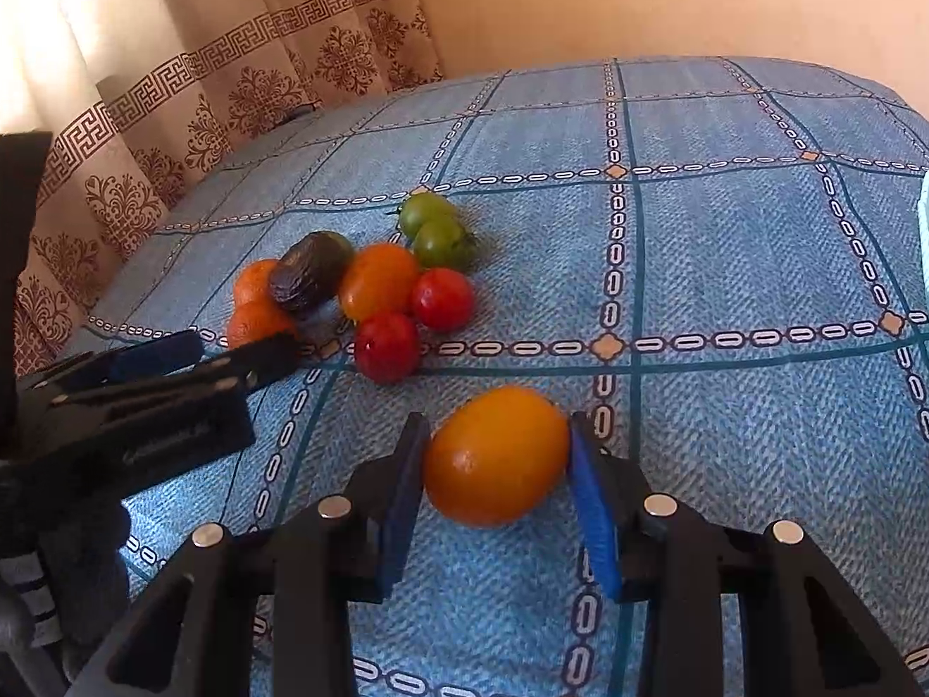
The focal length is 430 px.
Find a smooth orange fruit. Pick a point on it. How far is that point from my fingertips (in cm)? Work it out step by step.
Where the fingertips would meet: pixel (497, 436), depth ≈ 12.9 cm
Smooth orange fruit: pixel (496, 457), depth ≈ 10.5 cm
Ahead = object depth - fingertip depth = 10.5 - 12.9 = -2.4 cm
Right of the fingertips ≈ 0.0 cm
Down from the fingertips ≈ -0.1 cm
Straight-line distance = √(ahead² + right² + down²) = √((-2.4)² + 0.0² + (-0.1)²) = 2.4 cm
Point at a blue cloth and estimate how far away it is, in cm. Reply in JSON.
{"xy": [699, 266], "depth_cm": 17.9}
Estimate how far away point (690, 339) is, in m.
0.16
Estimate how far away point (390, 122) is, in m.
0.39
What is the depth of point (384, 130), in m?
0.38
